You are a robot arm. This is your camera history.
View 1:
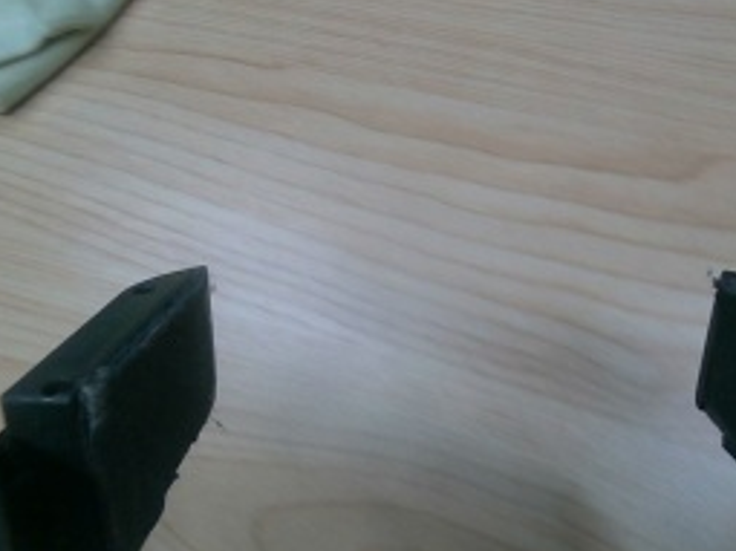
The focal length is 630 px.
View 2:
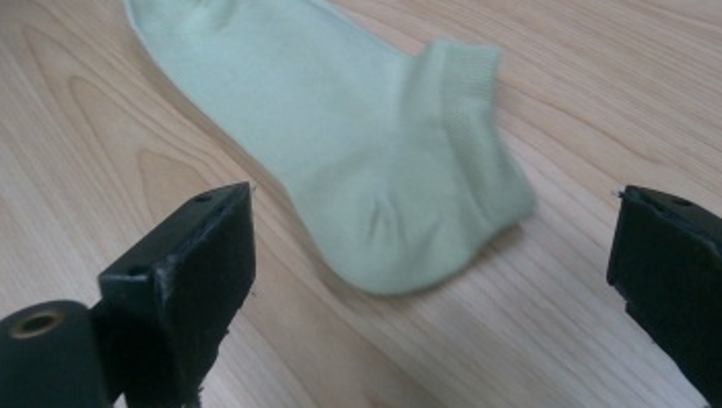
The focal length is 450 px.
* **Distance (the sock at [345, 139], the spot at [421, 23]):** 0.07 metres
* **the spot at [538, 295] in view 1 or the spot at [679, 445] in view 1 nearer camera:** The spot at [679, 445] in view 1
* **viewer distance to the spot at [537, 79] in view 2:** 0.18 metres
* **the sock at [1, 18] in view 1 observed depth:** 0.21 metres
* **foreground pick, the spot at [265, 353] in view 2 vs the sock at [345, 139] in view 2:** The spot at [265, 353] in view 2
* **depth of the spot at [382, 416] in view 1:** 0.14 metres
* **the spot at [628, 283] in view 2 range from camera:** 0.09 metres
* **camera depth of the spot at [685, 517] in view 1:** 0.12 metres
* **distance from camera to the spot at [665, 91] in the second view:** 0.17 metres
